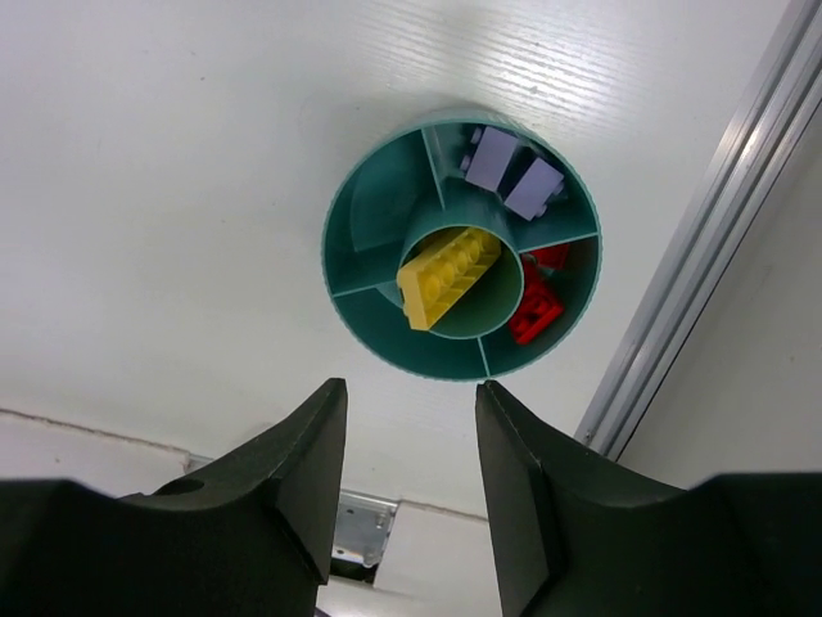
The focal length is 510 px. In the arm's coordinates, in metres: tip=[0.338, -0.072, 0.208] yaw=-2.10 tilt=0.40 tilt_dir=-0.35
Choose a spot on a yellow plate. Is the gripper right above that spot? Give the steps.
Yellow plate: at (447, 275)
Spot straight below the gripper: (428, 261)
Error right in the image ~ 0.009 m
Error up in the image ~ -0.012 m
Image right, in the arm's axes = (cos(yaw), sin(yaw)) = (cos(-2.10), sin(-2.10)) = (-0.505, -0.863)
Image up, in the arm's axes = (-sin(yaw), cos(yaw)) = (0.863, -0.505)
Move = error right * image right + error up * image up = 0.009 * (-0.505, -0.863) + (-0.012) * (0.863, -0.505) = (-0.015, -0.002) m
New position = tip + move = (0.338, -0.072) + (-0.015, -0.002) = (0.323, -0.074) m
Distance to move = sqrt((-0.015)**2 + (-0.002)**2) = 0.015 m
Lined up (within 0.02 m)? 0.015 < 0.02, so yes
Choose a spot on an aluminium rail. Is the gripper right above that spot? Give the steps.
Aluminium rail: at (719, 257)
Spot straight below the gripper: (428, 261)
Error right in the image ~ 0.219 m
Error up in the image ~ -0.047 m
Image right, in the arm's axes = (cos(yaw), sin(yaw)) = (cos(-2.10), sin(-2.10)) = (-0.505, -0.863)
Image up, in the arm's axes = (-sin(yaw), cos(yaw)) = (0.863, -0.505)
Move = error right * image right + error up * image up = 0.219 * (-0.505, -0.863) + (-0.047) * (0.863, -0.505) = (-0.151, -0.165) m
New position = tip + move = (0.338, -0.072) + (-0.151, -0.165) = (0.187, -0.237) m
Distance to move = sqrt((-0.151)**2 + (-0.165)**2) = 0.224 m
Lined up (within 0.02 m)? 0.224 >= 0.02, so no
